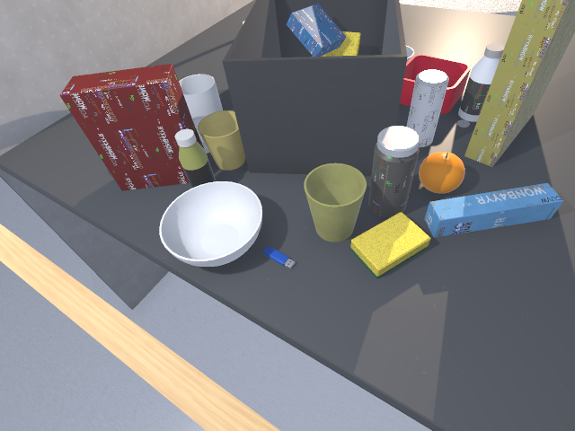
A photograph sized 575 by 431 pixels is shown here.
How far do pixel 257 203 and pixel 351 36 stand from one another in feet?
1.471

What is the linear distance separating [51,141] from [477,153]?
36.06 inches

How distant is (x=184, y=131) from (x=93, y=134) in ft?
0.523

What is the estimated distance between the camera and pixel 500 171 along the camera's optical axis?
61.3cm

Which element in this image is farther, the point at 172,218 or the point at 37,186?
the point at 37,186

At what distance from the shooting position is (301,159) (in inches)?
24.81

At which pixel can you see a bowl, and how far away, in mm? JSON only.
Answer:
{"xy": [211, 224], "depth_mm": 593}

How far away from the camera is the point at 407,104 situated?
0.766 m

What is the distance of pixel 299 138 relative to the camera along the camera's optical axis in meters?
0.596

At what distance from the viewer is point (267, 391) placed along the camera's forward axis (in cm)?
111.1

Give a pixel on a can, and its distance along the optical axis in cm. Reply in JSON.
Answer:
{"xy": [427, 104], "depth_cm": 60.0}

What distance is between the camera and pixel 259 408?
108.3 cm

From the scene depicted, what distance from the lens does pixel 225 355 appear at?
1.201m

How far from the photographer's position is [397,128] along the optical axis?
490 mm

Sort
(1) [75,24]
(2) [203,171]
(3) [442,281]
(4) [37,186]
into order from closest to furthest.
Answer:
1. (3) [442,281]
2. (2) [203,171]
3. (4) [37,186]
4. (1) [75,24]

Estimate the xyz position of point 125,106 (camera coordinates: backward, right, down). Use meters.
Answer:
(-0.542, -0.253, -0.170)

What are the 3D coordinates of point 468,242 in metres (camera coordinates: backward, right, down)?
(-0.524, 0.273, 0.041)

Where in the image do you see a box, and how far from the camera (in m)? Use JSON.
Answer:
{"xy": [315, 30], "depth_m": 0.685}

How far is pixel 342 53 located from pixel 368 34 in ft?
0.399

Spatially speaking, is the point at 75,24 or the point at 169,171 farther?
the point at 75,24

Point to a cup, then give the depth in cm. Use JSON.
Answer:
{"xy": [224, 145], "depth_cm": 62.9}
